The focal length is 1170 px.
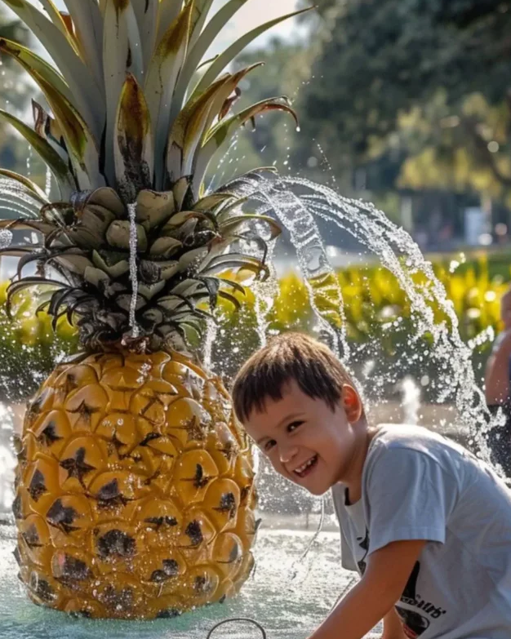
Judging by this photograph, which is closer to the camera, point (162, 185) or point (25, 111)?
point (162, 185)

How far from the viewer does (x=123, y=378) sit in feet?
11.6

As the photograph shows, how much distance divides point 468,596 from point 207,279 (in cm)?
136

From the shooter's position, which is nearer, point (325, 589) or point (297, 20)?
point (325, 589)

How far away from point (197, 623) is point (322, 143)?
34498 millimetres

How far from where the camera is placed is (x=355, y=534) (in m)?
2.75

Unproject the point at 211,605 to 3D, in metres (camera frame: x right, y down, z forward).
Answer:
(-0.14, 0.89, 3.62)

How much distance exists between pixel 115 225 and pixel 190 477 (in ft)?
2.58

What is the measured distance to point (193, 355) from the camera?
3816 millimetres

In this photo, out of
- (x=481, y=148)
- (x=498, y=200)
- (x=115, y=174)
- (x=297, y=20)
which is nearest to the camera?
(x=115, y=174)

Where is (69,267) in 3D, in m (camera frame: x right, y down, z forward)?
(-0.56, -0.16, 3.50)

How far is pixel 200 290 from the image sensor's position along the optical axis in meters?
3.55

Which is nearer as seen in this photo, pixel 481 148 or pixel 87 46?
pixel 87 46

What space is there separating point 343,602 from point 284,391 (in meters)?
0.47

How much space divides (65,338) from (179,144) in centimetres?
761

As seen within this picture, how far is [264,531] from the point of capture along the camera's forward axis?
496 cm

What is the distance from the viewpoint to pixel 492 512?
258 cm

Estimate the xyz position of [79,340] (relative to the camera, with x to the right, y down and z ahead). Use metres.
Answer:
(-0.56, 0.07, 3.73)

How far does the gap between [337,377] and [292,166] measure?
349 cm

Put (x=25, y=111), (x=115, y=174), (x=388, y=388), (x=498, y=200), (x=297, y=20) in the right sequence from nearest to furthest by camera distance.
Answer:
(x=115, y=174) < (x=25, y=111) < (x=388, y=388) < (x=297, y=20) < (x=498, y=200)

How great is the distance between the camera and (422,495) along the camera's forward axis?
2.51 m

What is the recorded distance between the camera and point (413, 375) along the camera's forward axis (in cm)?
910

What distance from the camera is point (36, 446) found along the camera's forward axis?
3517mm
